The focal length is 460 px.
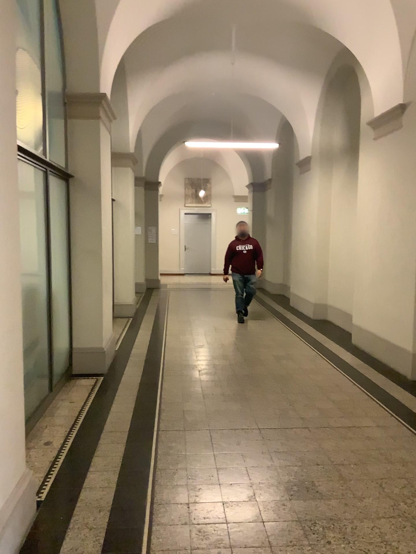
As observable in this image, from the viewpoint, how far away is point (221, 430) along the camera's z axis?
3.63 m

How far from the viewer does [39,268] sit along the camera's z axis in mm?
4133

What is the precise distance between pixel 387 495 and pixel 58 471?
6.74 ft

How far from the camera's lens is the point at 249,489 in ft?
9.20

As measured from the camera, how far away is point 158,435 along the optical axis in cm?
354

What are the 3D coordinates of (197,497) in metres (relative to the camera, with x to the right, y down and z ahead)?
(-0.06, 1.33, 2.70)

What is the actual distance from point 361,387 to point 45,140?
3.87m

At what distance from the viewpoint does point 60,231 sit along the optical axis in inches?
172

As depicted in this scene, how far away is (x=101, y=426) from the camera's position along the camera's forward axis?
3678 millimetres

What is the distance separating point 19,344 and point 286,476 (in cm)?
185

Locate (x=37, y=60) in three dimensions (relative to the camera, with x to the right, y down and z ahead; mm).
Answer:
(-1430, -1768, 3869)

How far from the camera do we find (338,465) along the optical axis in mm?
3102

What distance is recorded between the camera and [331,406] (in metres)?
4.13

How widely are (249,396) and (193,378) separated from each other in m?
0.74

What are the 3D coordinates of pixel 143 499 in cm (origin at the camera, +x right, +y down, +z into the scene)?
(-37, 133, 268)

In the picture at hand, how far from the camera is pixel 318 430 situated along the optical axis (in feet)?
11.9

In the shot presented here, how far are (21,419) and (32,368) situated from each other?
5.89 ft
